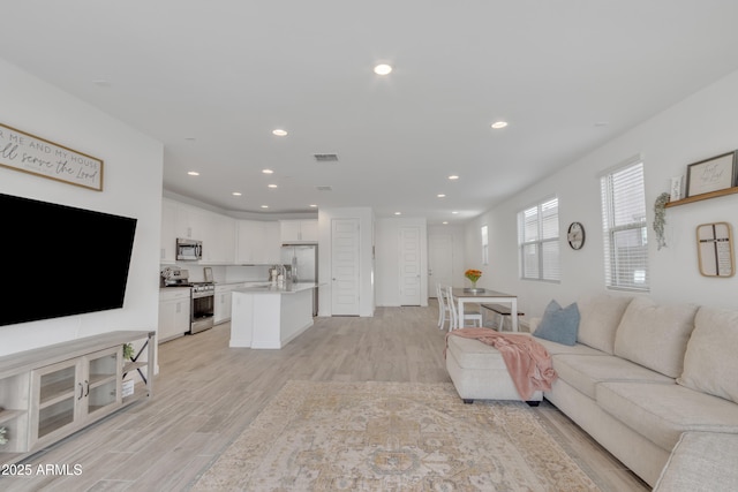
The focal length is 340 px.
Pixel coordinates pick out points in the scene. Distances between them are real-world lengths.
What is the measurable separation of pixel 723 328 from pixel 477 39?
2.35m

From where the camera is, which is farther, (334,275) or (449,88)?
(334,275)

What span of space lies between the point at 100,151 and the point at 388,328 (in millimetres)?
5163

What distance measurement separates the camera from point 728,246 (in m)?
2.57

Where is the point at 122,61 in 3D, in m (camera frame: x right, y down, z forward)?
(-1.68, -1.26, 2.32)

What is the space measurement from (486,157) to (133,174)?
13.3 feet

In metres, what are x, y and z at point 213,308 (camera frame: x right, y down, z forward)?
(-3.11, 1.25, 6.80)

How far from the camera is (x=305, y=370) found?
13.2 feet

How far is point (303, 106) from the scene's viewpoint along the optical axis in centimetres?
298

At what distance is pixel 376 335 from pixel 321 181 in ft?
9.31

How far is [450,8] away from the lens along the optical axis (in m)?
1.84

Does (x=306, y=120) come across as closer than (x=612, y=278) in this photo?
Yes

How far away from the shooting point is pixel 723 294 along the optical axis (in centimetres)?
263

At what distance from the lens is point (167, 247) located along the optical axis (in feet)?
19.2

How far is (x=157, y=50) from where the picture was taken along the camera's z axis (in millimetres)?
2180

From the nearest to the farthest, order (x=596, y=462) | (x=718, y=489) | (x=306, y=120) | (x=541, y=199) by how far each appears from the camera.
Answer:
(x=718, y=489) → (x=596, y=462) → (x=306, y=120) → (x=541, y=199)

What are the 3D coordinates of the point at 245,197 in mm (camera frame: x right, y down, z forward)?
(-2504, -978, 6848)

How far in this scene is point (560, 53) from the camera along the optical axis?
2234 millimetres

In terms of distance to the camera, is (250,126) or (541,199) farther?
(541,199)

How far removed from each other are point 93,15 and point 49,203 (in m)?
1.43

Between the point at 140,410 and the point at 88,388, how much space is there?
1.81 feet

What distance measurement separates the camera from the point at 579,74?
2.49 m

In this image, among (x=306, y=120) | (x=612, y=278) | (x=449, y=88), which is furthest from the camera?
(x=612, y=278)
